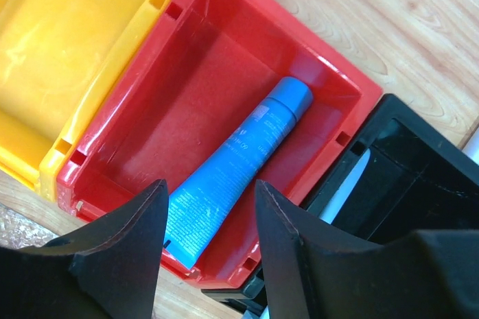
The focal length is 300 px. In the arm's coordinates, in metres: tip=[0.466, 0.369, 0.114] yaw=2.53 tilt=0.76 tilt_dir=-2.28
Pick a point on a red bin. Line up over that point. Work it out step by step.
Red bin: at (228, 42)
Where the gripper would land: (197, 169)
Error right in the picture ≈ 0.025 m
Error up in the picture ≈ 0.091 m
Picture right, in the arm's axes = (cos(yaw), sin(yaw)) = (cos(2.53), sin(2.53)) = (-0.819, 0.574)
Picture up, in the arm's axes = (-sin(yaw), cos(yaw)) = (-0.574, -0.819)
Move = error right × picture right + error up × picture up = 0.025 × (-0.819, 0.574) + 0.091 × (-0.574, -0.819) = (-0.073, -0.060) m
New position = tip + move = (0.466, 0.369) + (-0.073, -0.060) = (0.393, 0.309) m
Distance to move = √((-0.073)² + (-0.060)²) = 0.094 m
Lined up before the move (within 0.02 m)? 0.094 ≥ 0.02, so no
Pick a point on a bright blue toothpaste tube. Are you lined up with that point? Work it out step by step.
Bright blue toothpaste tube: at (205, 197)
Where the gripper would land: (197, 169)
Error right in the picture ≈ 0.005 m
Error up in the picture ≈ -0.017 m
Picture right, in the arm's axes = (cos(yaw), sin(yaw)) = (cos(2.53), sin(2.53)) = (-0.819, 0.574)
Picture up, in the arm's axes = (-sin(yaw), cos(yaw)) = (-0.574, -0.819)
Move = error right × picture right + error up × picture up = 0.005 × (-0.819, 0.574) + (-0.017) × (-0.574, -0.819) = (0.006, 0.017) m
New position = tip + move = (0.466, 0.369) + (0.006, 0.017) = (0.472, 0.386) m
Distance to move = √(0.006² + 0.017²) = 0.018 m
Lined up (within 0.02 m)? 0.018 < 0.02, so yes
